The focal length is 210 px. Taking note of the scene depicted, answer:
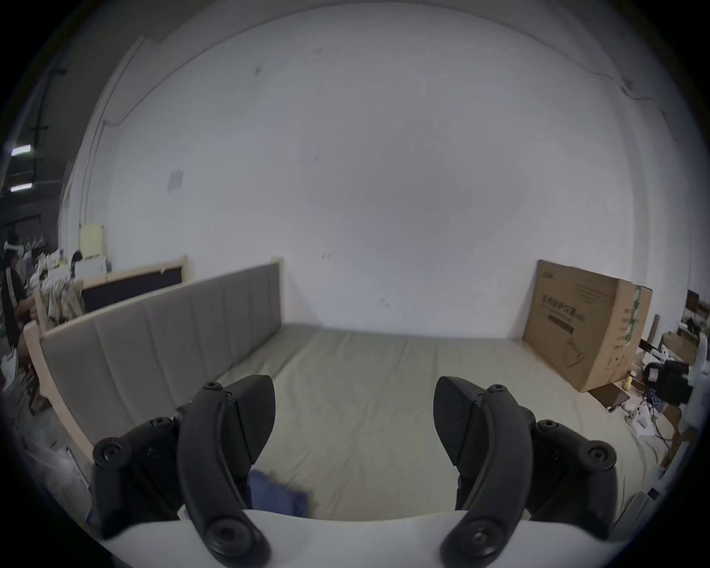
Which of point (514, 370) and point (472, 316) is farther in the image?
point (472, 316)

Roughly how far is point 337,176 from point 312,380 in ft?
3.239

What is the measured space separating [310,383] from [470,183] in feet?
3.940

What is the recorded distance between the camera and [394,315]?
1.137 metres

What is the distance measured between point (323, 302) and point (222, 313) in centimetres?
60.2

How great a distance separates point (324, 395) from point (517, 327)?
1186 millimetres

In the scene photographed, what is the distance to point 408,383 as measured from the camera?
70.0 centimetres

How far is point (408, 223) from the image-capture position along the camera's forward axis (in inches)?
40.57

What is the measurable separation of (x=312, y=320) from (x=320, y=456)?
2.839 feet

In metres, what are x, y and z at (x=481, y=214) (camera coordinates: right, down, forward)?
(0.671, -0.375, 0.953)

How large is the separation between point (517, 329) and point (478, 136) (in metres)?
1.168

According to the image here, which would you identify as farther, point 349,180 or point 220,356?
point 349,180

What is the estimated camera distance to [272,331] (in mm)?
1045

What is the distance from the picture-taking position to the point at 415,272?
1076mm

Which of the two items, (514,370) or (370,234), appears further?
(370,234)

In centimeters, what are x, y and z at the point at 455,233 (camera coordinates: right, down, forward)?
(52.5, -27.2, 100.0)

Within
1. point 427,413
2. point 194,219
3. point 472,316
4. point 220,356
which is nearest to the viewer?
point 427,413

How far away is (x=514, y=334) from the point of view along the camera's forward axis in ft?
3.431

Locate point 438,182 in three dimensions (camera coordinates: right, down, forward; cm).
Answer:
(43.4, -53.6, 95.6)

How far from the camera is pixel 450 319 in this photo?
3.588 ft

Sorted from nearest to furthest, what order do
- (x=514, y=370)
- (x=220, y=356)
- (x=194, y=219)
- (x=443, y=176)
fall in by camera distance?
1. (x=220, y=356)
2. (x=514, y=370)
3. (x=443, y=176)
4. (x=194, y=219)

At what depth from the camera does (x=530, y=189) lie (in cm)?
85.5

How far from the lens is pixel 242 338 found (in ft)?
2.584
